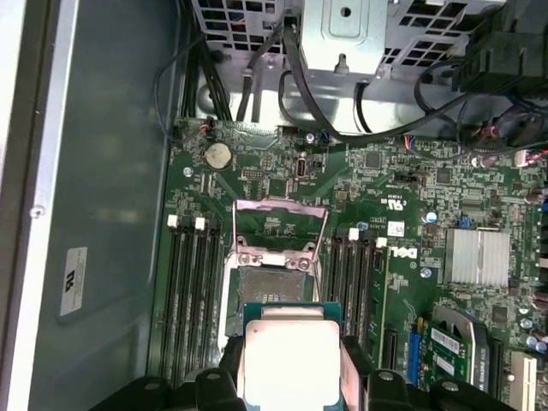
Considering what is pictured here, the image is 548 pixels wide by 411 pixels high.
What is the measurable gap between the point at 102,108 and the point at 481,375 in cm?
25.0

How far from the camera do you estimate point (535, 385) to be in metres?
0.251

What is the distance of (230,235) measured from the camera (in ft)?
0.878

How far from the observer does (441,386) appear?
0.105 meters

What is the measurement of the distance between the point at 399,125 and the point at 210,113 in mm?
161

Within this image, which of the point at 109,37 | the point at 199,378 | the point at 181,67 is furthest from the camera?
the point at 181,67

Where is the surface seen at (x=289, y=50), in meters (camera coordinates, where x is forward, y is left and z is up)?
(0.203, -0.010, 0.096)

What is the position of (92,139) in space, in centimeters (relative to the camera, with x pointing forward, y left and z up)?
(15.2, 8.1, 3.2)

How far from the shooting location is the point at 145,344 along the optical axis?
0.262m

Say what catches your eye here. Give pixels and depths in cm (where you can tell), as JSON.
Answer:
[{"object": "load plate", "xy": [278, 224], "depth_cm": 26.9}, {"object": "socket", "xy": [270, 295]}]

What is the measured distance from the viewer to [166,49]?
0.814 feet

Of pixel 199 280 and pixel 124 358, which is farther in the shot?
pixel 199 280

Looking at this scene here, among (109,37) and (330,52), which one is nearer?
(109,37)

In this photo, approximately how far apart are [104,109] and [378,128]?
212 mm

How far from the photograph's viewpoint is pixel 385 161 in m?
0.273

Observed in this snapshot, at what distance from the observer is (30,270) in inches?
4.60

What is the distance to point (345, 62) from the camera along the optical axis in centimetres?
19.3

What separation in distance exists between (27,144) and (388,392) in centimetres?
14.5
